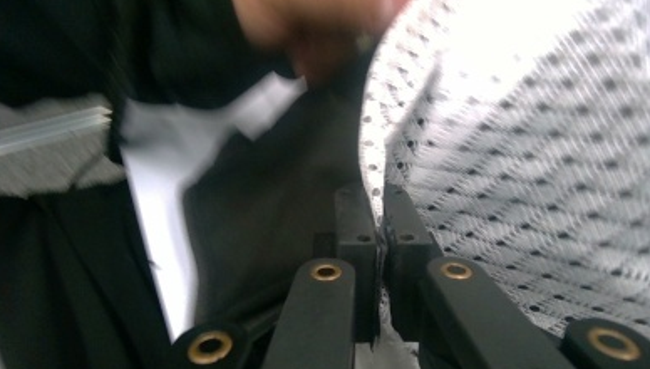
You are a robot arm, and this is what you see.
Work out whether the surface at (x=186, y=165) or the surface at (x=52, y=233) is the more distant one.
Answer: the surface at (x=52, y=233)
Please estimate how far the surface at (x=200, y=193) lies from the surface at (x=250, y=358). Use cm.
Answer: 18.8 cm
Camera-to-surface at (x=200, y=193) range (cm)?
Answer: 23.0 cm
Let me know the depth of the surface at (x=148, y=39). Use cm.
Answer: 17.6 cm
